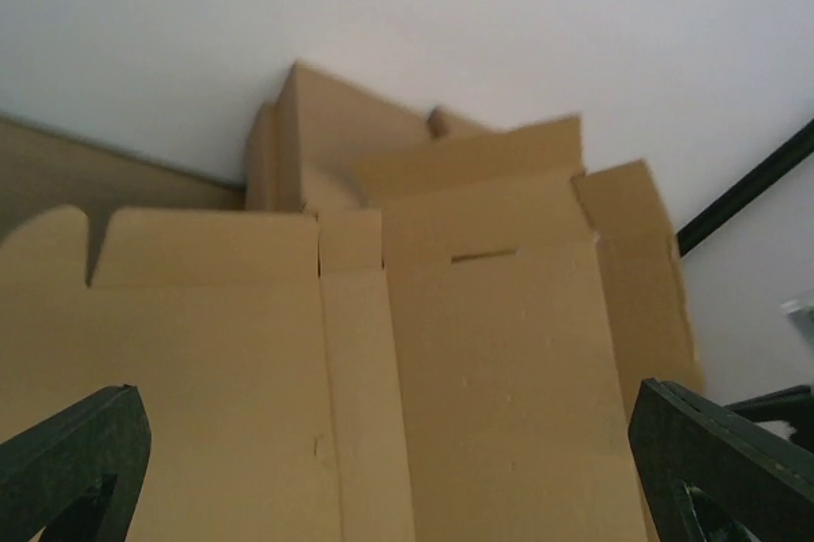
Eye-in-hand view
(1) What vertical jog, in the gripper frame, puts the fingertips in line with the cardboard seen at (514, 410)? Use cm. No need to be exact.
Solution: down by 22 centimeters
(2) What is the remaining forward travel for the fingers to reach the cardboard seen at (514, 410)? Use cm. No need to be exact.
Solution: 22 centimeters
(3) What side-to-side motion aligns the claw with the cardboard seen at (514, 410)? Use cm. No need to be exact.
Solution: right by 9 centimeters
